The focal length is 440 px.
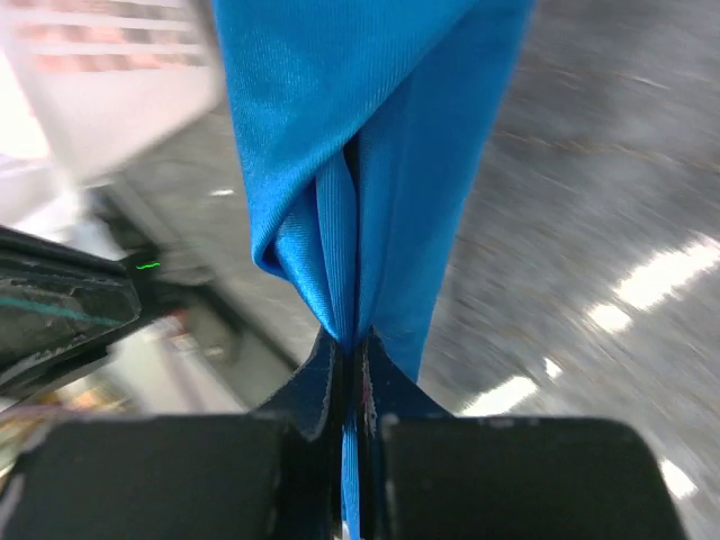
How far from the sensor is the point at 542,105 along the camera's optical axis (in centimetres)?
14.5

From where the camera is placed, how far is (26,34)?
0.507ft

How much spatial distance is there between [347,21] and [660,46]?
9.2cm

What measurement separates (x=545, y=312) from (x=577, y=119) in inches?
3.00

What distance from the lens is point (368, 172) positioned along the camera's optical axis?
108 millimetres

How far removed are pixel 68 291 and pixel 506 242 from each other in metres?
0.148

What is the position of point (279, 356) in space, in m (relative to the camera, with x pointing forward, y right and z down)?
(0.328, -0.058, 0.063)

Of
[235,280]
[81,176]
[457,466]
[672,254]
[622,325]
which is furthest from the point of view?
[235,280]

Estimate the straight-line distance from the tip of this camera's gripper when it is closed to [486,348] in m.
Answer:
0.086

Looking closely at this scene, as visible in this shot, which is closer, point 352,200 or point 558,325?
point 352,200

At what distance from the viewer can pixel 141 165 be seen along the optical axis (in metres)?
0.326

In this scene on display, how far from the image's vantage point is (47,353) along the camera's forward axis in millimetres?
109

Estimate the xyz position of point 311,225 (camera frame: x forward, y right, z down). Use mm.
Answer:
(110, -12, -11)

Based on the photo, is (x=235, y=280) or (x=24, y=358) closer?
(x=24, y=358)

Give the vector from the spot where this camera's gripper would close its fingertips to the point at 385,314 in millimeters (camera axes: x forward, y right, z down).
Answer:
(3, 11, -6)

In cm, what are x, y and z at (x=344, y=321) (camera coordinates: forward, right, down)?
(11.6, -0.3, 1.3)

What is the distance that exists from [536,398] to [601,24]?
0.151 m

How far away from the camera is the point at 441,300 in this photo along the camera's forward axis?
20.9 cm

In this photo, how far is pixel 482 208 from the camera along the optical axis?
0.575 feet

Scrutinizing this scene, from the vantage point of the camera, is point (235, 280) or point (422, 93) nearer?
point (422, 93)

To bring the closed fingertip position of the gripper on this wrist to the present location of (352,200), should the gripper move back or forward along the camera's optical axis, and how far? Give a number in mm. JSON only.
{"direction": "back", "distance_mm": 40}

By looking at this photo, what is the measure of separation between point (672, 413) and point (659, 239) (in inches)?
2.84

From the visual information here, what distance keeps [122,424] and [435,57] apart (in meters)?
0.115

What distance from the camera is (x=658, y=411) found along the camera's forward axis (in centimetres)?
16.9

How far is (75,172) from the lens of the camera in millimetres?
183

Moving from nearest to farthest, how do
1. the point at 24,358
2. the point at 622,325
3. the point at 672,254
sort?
the point at 24,358, the point at 672,254, the point at 622,325

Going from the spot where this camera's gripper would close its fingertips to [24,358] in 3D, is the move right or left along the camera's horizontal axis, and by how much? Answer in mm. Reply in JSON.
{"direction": "left", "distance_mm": 79}
